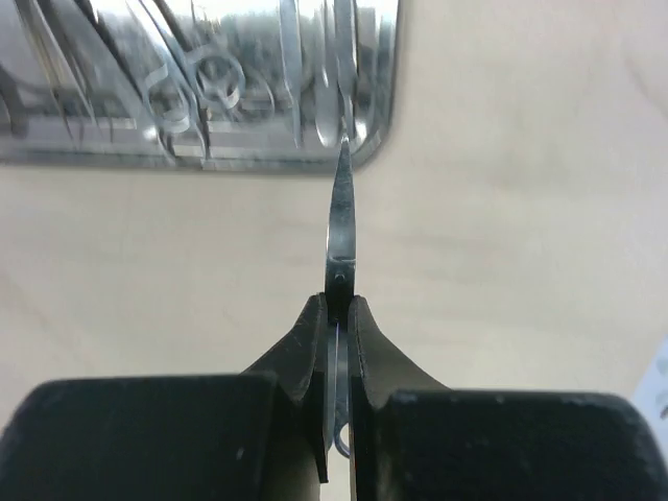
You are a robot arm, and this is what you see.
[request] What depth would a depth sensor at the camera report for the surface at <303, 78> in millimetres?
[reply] approx. 204 mm
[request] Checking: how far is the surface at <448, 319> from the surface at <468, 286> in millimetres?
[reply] approx. 27 mm
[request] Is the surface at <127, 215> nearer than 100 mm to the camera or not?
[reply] no
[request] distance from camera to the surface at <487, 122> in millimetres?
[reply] approx. 214 mm
